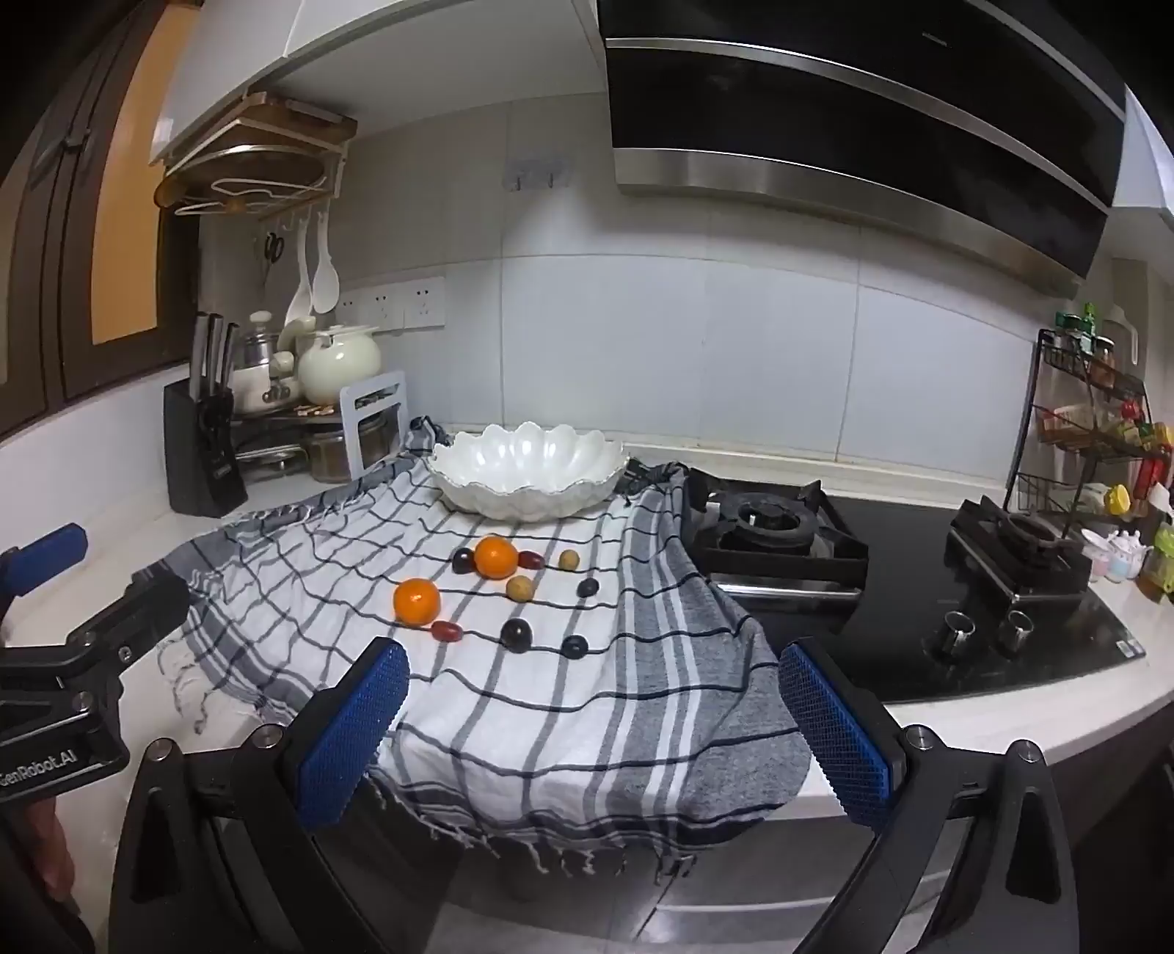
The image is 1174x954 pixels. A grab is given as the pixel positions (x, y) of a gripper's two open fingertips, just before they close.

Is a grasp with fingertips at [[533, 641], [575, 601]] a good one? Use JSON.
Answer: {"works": false, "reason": "finger_hits_object"}

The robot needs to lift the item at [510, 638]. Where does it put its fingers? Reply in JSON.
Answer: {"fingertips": [[488, 650], [539, 625]]}

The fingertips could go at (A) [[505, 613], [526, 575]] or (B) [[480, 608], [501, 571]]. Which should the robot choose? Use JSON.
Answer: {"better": "A", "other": "misses"}

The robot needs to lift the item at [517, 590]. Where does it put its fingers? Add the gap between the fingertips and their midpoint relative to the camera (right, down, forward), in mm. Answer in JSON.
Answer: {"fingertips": [[497, 591], [544, 597]], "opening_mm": 46, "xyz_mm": [-71, 87, 425]}

